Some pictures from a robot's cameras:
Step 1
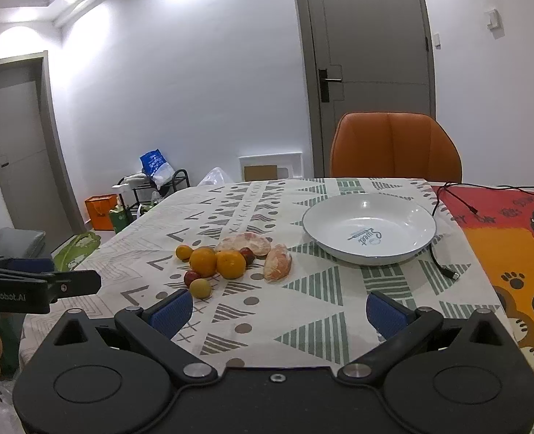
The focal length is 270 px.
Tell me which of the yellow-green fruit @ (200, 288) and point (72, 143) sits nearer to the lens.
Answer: It looks like the yellow-green fruit @ (200, 288) is nearer.
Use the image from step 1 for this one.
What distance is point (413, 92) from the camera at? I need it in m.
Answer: Roughly 1.50 m from the viewpoint.
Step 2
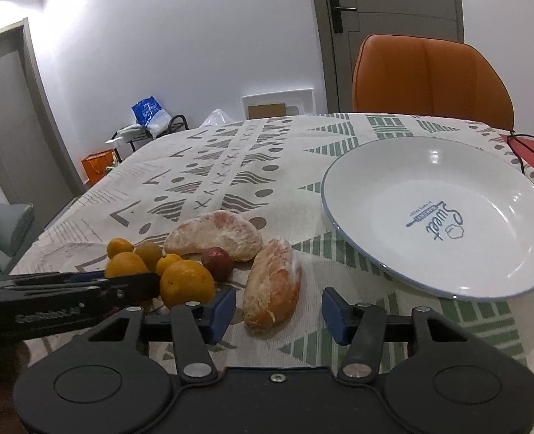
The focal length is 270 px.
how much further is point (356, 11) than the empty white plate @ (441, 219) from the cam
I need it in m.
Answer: 0.95 m behind.
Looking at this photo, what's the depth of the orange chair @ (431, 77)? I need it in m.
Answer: I'd estimate 0.56 m.
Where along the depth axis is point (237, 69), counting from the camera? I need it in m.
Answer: The depth is 1.54 m.
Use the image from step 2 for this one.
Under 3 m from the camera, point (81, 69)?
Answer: yes
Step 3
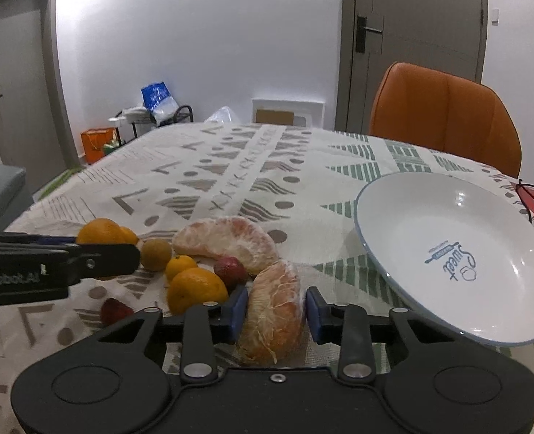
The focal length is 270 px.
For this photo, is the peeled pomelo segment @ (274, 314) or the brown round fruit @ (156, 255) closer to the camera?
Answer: The peeled pomelo segment is nearer the lens.
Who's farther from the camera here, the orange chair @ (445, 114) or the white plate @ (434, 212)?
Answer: The orange chair lies farther out.
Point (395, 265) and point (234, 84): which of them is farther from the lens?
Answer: Point (234, 84), it's more distant.
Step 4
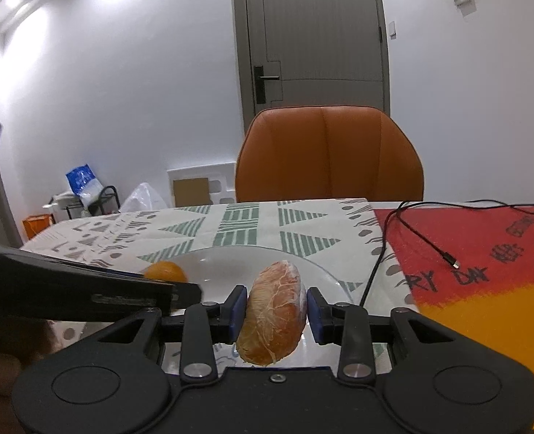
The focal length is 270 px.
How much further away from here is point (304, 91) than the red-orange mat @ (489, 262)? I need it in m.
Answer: by 1.20 m
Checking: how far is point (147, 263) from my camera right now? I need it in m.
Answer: The depth is 0.31 m.
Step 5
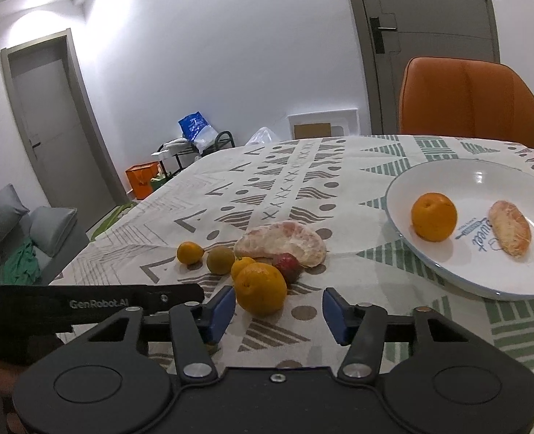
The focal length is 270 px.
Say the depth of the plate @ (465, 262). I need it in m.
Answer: 0.18 m.
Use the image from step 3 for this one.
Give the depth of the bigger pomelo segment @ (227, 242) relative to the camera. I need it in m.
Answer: I'd say 0.21 m.
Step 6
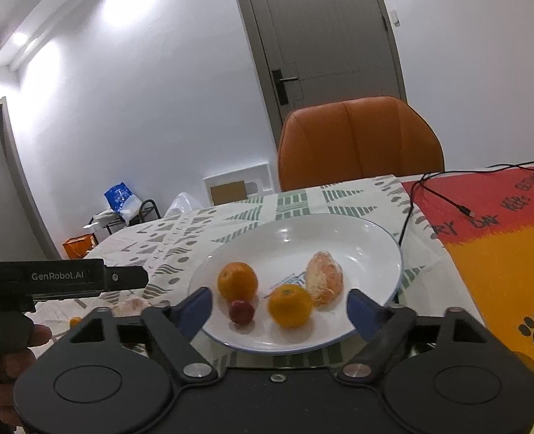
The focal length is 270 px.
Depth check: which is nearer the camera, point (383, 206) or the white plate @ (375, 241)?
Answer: That's the white plate @ (375, 241).
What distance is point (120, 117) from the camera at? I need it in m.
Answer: Roughly 1.72 m from the viewpoint.
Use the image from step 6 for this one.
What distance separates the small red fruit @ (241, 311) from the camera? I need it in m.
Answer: 0.23 m or so.
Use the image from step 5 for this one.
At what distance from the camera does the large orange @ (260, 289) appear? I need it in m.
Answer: Looks like 0.19 m.
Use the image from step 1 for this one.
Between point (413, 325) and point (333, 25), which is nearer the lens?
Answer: Point (413, 325) is in front.
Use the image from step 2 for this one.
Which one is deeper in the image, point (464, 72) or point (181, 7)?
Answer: Point (181, 7) sits farther back.
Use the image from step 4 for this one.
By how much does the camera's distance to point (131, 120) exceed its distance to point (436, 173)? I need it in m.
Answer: Estimated 0.55 m.
